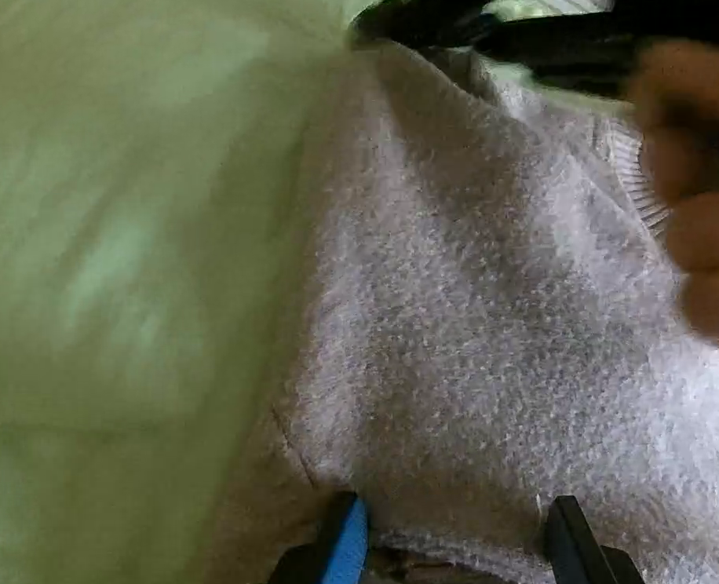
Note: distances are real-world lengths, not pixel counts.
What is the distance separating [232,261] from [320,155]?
0.05m

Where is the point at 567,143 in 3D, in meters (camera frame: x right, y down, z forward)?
(0.083, -0.065, 0.183)

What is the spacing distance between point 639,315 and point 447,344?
8.0 cm

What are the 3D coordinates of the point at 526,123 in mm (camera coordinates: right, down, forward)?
(62, -68, 175)

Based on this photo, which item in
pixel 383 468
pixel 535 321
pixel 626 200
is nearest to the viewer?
pixel 383 468

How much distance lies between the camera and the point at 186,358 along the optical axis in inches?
4.65

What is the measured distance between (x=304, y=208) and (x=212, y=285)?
1.43 inches

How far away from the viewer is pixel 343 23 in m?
0.19

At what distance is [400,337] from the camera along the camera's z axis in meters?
0.13

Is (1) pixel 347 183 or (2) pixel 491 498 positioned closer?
(2) pixel 491 498

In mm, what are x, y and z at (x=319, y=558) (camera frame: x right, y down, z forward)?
(-10, 52, 86)

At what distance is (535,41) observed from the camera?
13.7cm

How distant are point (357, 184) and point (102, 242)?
7.8 cm

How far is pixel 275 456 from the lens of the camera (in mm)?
111

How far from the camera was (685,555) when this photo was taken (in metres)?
0.12

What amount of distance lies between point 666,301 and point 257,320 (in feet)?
0.49

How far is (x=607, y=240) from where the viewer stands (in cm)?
16.7

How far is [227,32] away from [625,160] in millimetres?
178

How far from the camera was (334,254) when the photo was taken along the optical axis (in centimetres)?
13.7

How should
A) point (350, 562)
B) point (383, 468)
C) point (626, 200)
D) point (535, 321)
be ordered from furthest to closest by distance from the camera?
point (626, 200) > point (535, 321) > point (383, 468) > point (350, 562)

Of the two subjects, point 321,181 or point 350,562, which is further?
point 321,181

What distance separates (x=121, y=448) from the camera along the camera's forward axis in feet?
0.34

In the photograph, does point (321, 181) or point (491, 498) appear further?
point (321, 181)
